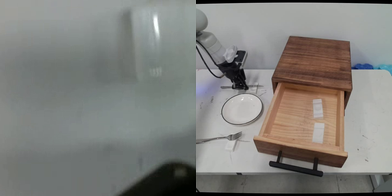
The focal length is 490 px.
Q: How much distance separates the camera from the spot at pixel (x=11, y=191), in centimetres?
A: 20.9
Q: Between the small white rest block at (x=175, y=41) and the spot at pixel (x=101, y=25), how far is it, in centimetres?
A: 3.3
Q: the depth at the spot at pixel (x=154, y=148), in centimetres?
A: 19.4
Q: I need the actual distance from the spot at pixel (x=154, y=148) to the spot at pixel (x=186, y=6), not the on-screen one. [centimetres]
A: 5.7
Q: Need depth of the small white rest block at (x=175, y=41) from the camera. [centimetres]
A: 17.7
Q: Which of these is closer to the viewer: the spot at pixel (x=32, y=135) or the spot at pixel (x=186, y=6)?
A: spot at pixel (x=186, y=6)
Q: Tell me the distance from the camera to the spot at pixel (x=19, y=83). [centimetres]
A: 20.5
